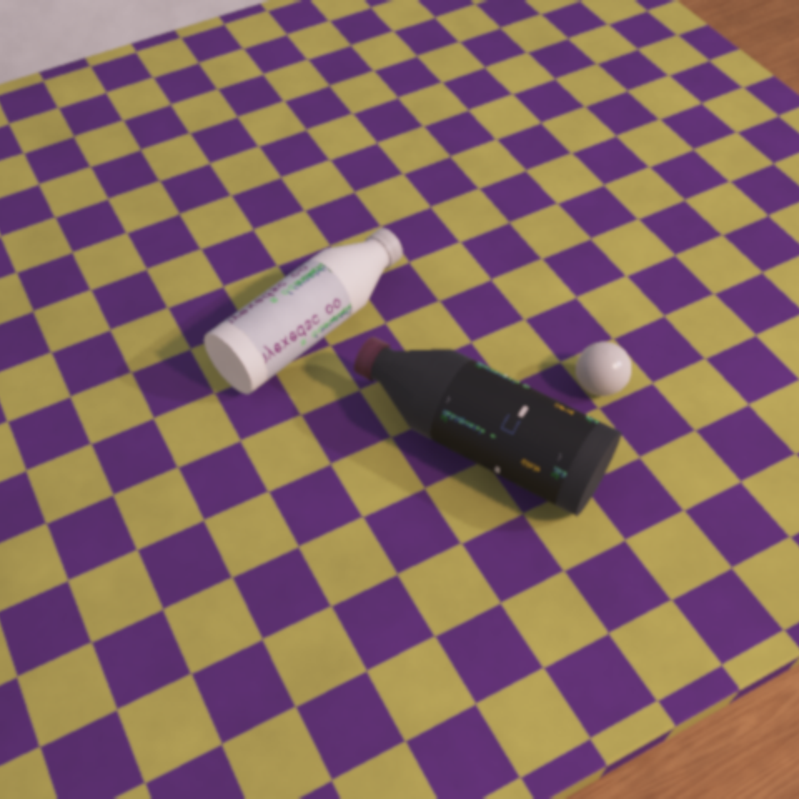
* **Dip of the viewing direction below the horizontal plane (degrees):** 53
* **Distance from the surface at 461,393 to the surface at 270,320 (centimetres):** 15.5
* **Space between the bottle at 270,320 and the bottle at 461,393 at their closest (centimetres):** 4.0
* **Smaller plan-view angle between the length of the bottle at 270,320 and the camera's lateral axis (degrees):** 47
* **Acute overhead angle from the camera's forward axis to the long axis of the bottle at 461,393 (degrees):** 59
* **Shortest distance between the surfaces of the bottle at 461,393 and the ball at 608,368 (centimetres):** 4.2
